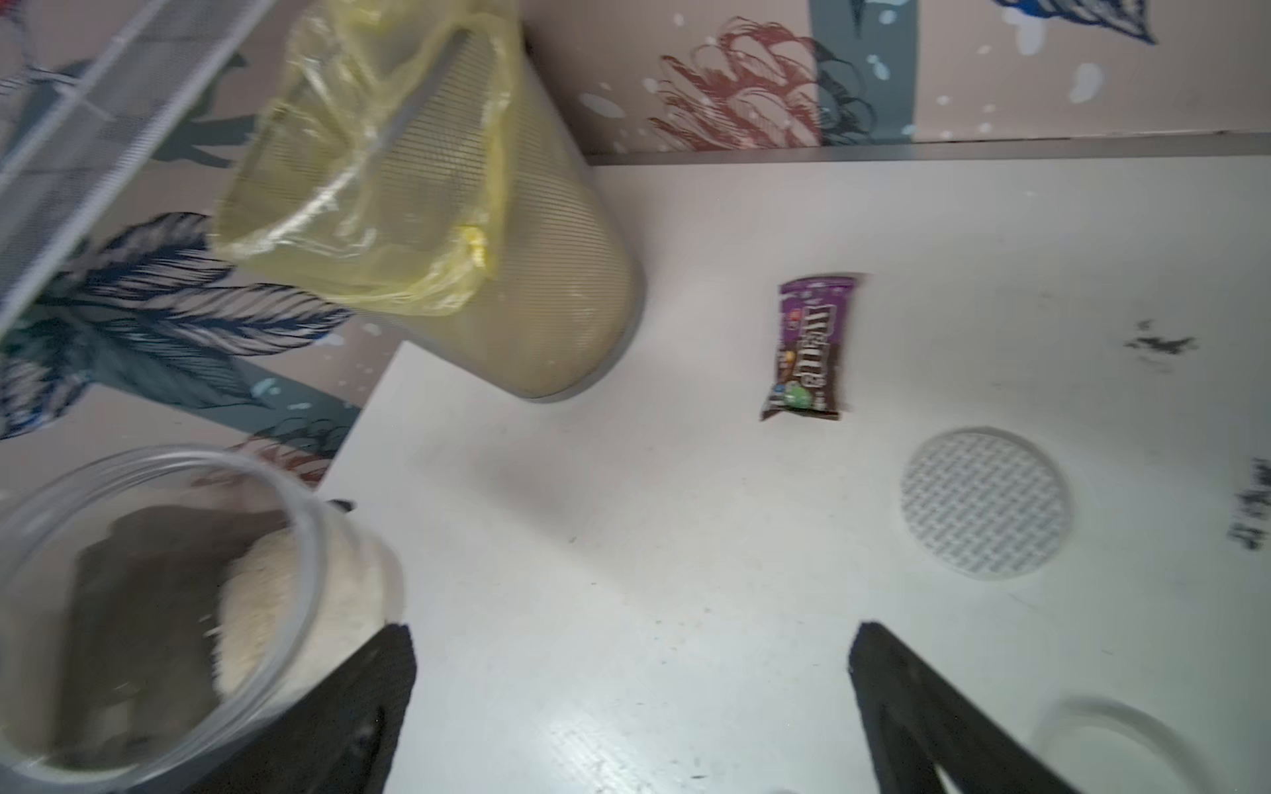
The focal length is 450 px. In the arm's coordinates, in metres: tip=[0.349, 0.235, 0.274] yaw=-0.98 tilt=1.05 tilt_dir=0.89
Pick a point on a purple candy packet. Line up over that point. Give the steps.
Purple candy packet: at (814, 299)
Spot straight below the gripper: (811, 658)
Error right in the picture ≈ 0.050 m
Error up in the picture ≈ 0.247 m
Picture right, in the arm's axes = (cos(yaw), sin(yaw)) = (cos(-0.98), sin(-0.98)) = (0.557, -0.830)
Picture up, in the arm's axes = (-sin(yaw), cos(yaw)) = (0.830, 0.557)
Move = error right · picture right + error up · picture up = 0.050 · (0.557, -0.830) + 0.247 · (0.830, 0.557) = (0.233, 0.096) m
New position = tip + move = (0.349, 0.235) + (0.233, 0.096) = (0.582, 0.331) m
Length of the move = √(0.233² + 0.096²) = 0.252 m
Already lined up (within 0.02 m)? 0.252 ≥ 0.02, so no
